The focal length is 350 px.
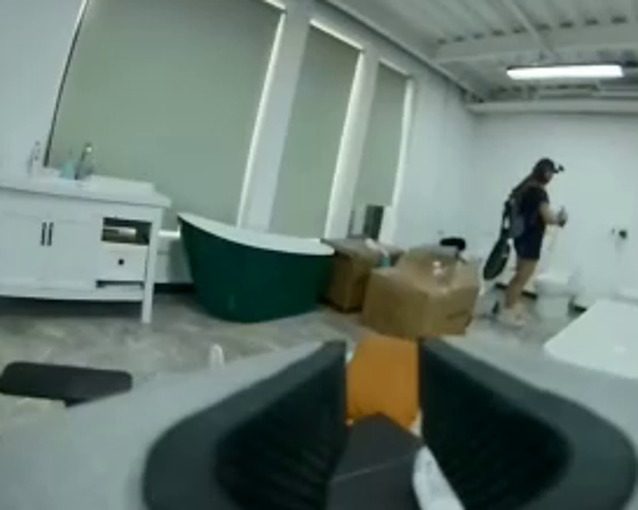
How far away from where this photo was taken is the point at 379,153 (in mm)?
3778

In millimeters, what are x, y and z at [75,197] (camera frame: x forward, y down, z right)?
(1753, -249, -1326)

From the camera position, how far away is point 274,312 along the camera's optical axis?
2.631 m

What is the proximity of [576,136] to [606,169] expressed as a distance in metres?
0.563

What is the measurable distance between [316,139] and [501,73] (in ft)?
8.297

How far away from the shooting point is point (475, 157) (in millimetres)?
4503

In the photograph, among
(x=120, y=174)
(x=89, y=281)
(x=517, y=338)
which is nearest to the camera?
(x=89, y=281)

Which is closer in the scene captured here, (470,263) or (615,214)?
(470,263)

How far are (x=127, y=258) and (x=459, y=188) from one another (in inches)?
162.29

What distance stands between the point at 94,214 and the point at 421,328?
214.8 cm

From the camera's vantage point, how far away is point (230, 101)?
2.658 metres

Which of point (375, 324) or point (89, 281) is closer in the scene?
point (89, 281)

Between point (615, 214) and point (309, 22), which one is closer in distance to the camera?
point (309, 22)

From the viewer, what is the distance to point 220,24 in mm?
2391

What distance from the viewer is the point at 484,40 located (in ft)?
9.293

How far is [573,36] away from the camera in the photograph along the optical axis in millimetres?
2184

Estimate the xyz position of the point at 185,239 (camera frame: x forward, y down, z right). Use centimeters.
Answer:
(231.9, -7.9, -87.9)

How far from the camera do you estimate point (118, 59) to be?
6.874 ft

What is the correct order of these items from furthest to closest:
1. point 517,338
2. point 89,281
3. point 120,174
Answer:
point 517,338, point 120,174, point 89,281

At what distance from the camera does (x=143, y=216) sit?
2.007 meters

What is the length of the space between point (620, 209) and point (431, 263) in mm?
2684

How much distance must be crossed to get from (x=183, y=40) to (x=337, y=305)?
2.419 meters

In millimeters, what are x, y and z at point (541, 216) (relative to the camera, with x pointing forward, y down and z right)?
(2742, -267, 1947)
